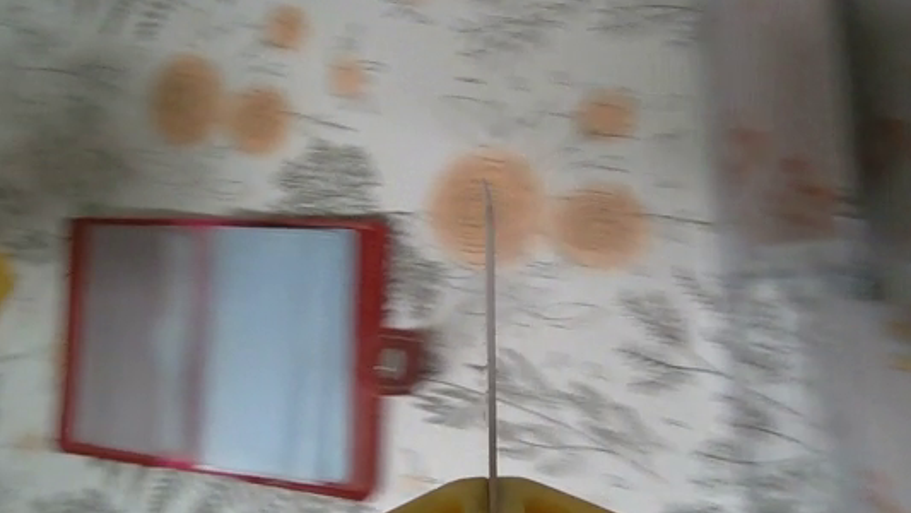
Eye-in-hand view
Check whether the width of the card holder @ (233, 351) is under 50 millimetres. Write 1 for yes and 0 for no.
0

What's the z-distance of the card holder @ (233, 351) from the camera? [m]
Looks like 0.274 metres.

